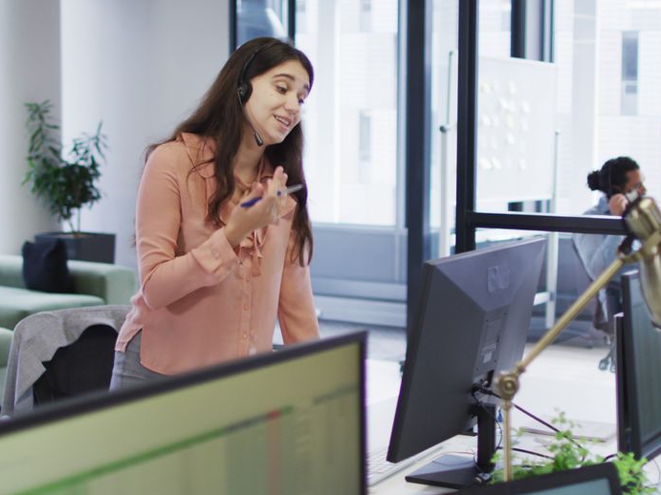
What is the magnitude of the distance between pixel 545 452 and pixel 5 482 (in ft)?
4.90

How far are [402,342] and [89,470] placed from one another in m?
5.68

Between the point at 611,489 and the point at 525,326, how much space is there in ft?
2.11

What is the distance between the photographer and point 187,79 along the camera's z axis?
6.77 meters

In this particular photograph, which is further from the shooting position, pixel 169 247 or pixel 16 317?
pixel 16 317

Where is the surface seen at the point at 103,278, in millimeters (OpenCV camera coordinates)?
(-1195, 164, 5406)

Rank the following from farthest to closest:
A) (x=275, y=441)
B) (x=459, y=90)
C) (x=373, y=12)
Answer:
(x=373, y=12) > (x=459, y=90) > (x=275, y=441)

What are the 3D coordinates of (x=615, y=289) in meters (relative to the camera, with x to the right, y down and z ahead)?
(1.31, 0.19, 4.65)

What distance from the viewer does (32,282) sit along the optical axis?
545cm

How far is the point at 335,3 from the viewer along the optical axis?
7155 millimetres

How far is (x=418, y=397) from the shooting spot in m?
1.73

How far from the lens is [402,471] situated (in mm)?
1935

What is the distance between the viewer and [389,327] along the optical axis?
7038mm

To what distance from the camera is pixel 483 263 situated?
5.90 ft

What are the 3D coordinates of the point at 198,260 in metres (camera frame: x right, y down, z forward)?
(-0.25, 0.02, 1.94)

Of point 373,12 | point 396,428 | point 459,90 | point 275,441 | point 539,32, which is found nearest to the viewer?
point 275,441

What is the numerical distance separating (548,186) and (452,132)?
0.74 m

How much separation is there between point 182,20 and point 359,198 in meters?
1.75

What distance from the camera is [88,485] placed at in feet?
2.83

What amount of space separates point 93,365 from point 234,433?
5.68ft

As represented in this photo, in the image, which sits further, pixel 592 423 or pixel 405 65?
pixel 405 65

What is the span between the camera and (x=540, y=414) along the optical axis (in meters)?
2.32

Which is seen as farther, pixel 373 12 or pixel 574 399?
pixel 373 12
